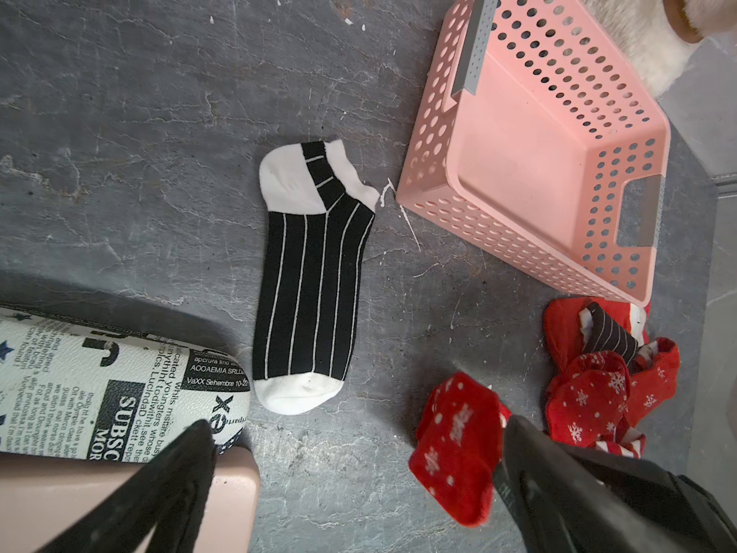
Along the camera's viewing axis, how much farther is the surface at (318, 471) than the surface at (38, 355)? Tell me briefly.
Something like 10.7 centimeters.

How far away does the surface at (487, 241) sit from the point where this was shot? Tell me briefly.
Somewhere near 29.3 centimeters.

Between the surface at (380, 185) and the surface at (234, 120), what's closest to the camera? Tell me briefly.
Going with the surface at (234, 120).

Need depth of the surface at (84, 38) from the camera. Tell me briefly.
I'd estimate 17.4 centimeters.

